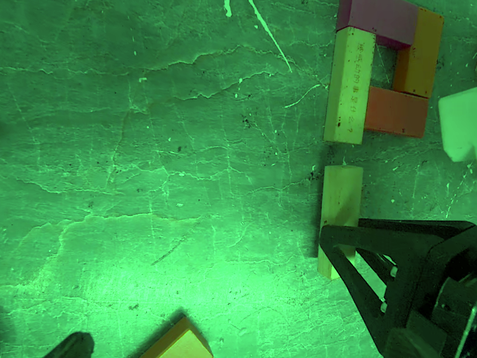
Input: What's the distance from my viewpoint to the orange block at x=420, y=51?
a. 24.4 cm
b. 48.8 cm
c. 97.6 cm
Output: a
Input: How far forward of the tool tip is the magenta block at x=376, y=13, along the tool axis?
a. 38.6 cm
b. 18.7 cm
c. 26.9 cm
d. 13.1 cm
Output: b
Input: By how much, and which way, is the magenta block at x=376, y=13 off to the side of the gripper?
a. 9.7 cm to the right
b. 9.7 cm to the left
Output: a
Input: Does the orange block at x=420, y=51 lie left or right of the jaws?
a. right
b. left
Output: a
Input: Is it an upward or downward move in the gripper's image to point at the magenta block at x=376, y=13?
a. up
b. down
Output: a
